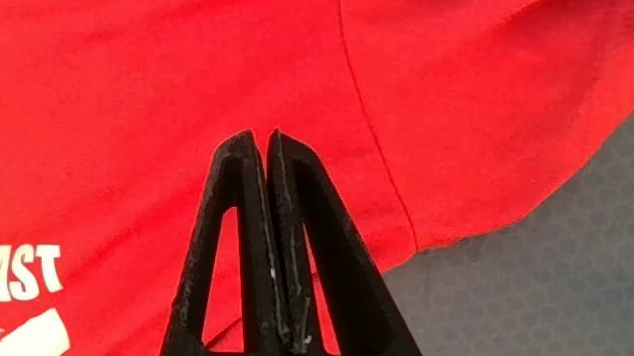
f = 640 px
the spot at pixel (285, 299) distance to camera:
93 millimetres
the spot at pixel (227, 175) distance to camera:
113 millimetres
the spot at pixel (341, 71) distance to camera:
247 millimetres
